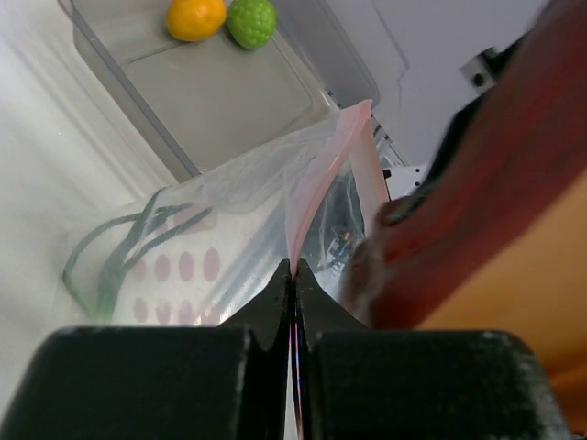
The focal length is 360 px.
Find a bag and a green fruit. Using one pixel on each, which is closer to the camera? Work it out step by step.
Bag: at (129, 268), depth ~ 39.5 cm
Green fruit: at (251, 18), depth ~ 54.0 cm
Comparison: 39.5 < 54.0
Answer: bag
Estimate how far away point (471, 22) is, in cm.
57.7
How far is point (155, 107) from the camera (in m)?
0.463
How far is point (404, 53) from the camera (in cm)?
65.8
